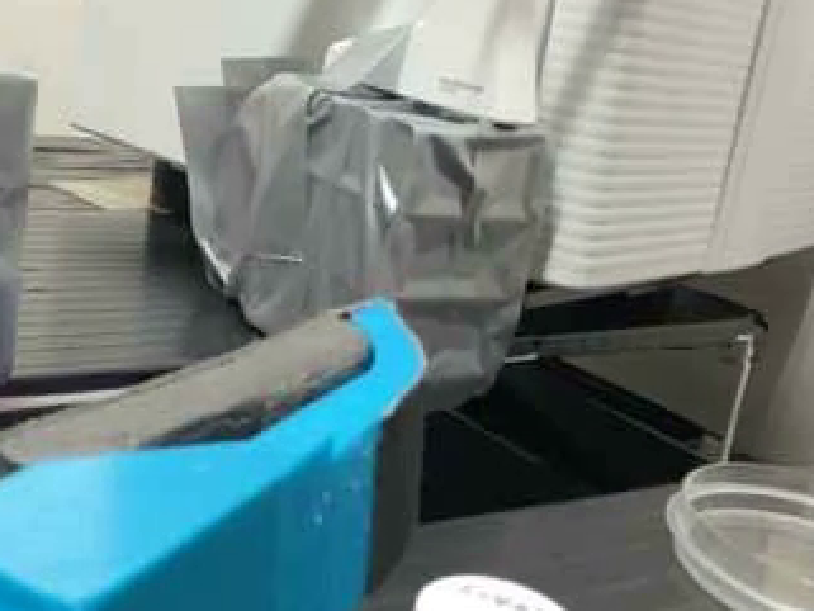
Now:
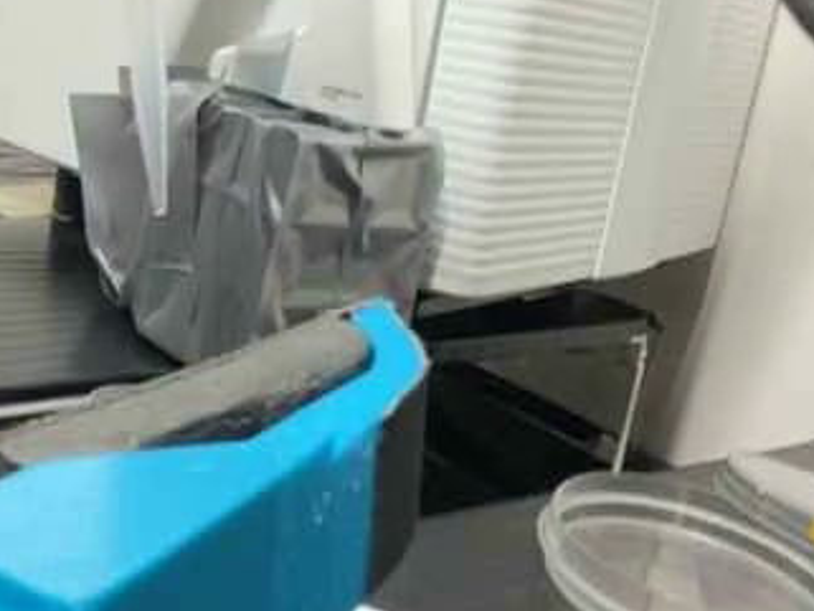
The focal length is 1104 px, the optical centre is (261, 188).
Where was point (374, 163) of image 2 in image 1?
[486, 154]
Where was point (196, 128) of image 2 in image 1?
[305, 120]
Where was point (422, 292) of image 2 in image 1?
[533, 284]
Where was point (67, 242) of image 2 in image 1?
[166, 234]
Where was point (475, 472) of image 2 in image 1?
[571, 471]
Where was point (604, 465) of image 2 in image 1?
[708, 465]
